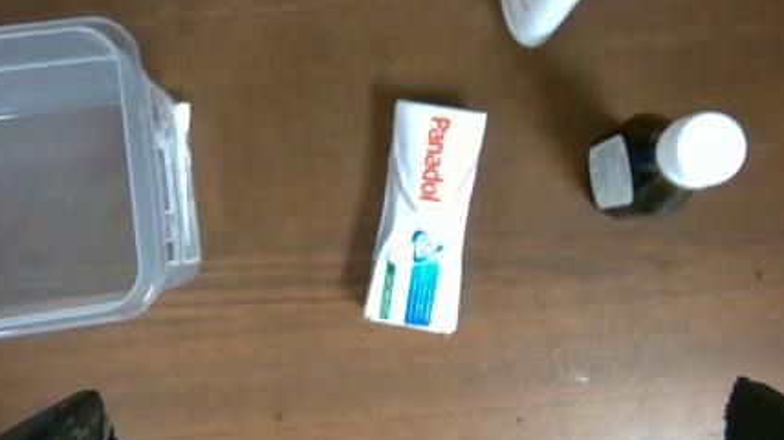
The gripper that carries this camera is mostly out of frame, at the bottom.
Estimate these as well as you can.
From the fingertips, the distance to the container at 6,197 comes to 34.7 cm.
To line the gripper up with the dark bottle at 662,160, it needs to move 11.5 cm right.
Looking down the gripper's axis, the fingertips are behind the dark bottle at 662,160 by 17.2 cm.
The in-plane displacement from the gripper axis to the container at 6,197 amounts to 23.2 cm left and 6.9 cm down.
